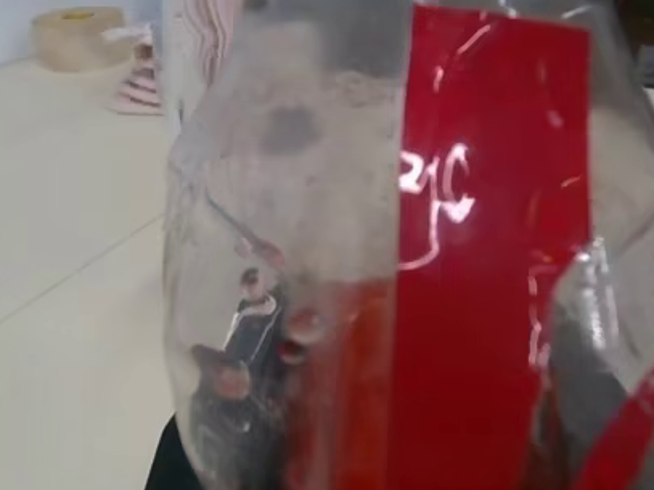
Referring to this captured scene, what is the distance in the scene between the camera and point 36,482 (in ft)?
0.84

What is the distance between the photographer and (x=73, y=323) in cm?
34.2

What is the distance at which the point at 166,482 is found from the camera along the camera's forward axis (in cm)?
7.2

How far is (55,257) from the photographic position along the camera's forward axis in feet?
1.31

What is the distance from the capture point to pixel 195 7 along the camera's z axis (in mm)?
243

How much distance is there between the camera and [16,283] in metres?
0.38

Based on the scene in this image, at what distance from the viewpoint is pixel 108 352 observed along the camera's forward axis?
31.9 cm

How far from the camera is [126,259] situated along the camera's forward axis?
392 mm

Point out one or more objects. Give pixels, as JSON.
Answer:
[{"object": "red drink", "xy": [465, 333]}]
